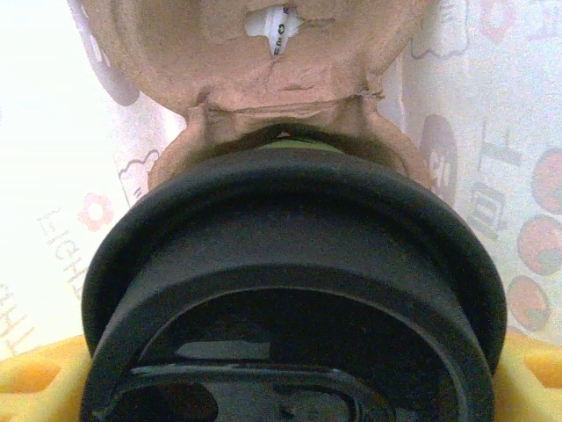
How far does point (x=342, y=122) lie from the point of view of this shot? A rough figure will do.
12 centimetres

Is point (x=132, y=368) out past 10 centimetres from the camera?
no

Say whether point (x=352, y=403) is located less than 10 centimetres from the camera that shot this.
yes

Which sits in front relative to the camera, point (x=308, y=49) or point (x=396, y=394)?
point (x=396, y=394)

